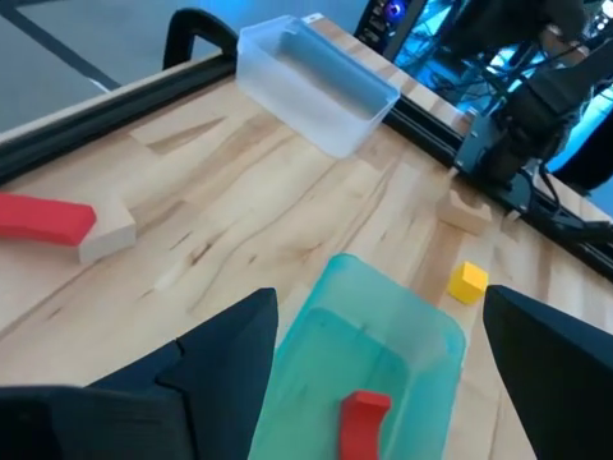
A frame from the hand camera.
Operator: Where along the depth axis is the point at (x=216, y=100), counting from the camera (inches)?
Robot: 19.6 in
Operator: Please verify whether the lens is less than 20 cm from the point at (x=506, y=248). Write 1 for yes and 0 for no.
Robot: 0
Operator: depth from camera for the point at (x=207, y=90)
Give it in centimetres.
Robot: 50.3 cm
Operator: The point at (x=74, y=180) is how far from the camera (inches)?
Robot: 14.3 in
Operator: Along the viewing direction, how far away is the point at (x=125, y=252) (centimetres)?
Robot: 34.0 cm
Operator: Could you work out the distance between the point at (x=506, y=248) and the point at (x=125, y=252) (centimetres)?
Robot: 44.6 cm
